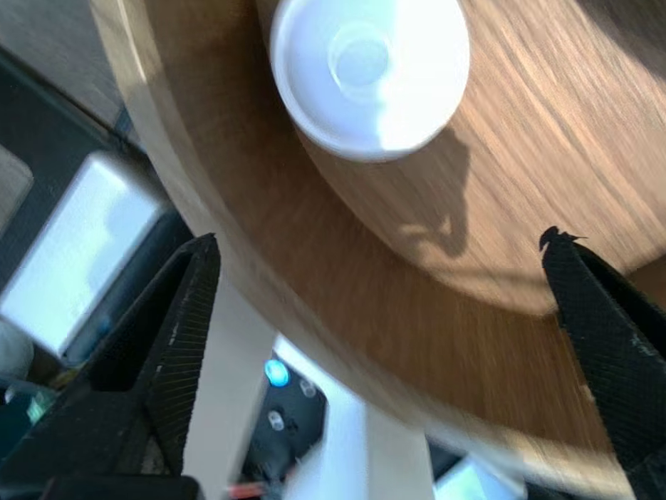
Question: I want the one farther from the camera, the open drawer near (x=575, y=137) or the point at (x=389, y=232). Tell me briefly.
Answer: I'd go with the point at (x=389, y=232).

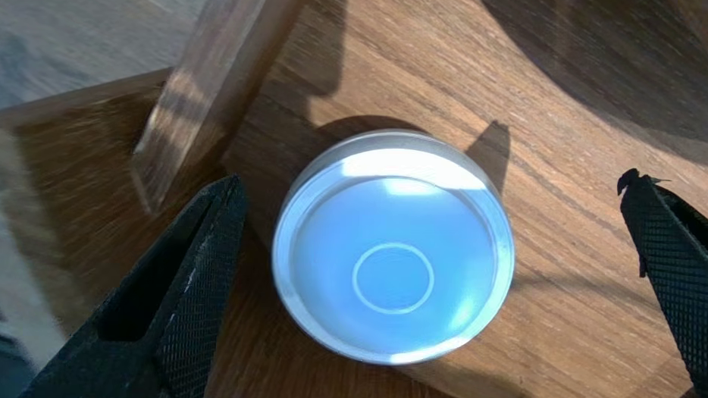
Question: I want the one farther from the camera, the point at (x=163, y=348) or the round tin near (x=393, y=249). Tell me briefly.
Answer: I'd go with the round tin near (x=393, y=249).

